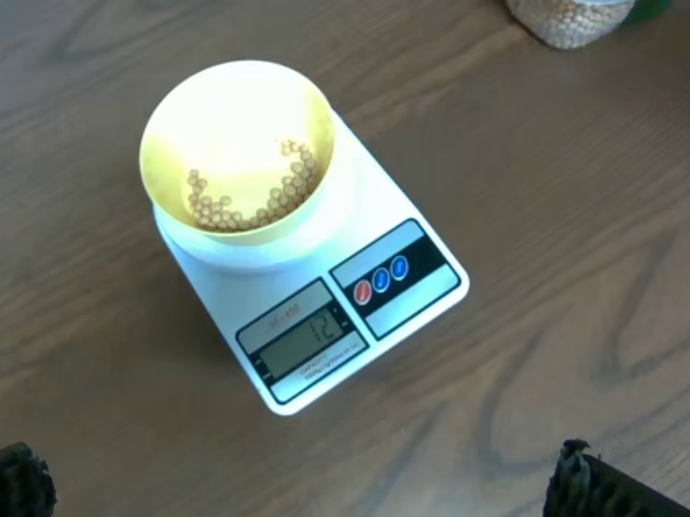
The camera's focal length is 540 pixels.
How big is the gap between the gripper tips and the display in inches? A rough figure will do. 10
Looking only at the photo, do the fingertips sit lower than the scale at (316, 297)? yes
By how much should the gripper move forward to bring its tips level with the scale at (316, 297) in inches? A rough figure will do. 9
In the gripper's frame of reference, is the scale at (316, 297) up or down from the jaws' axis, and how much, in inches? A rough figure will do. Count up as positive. -3
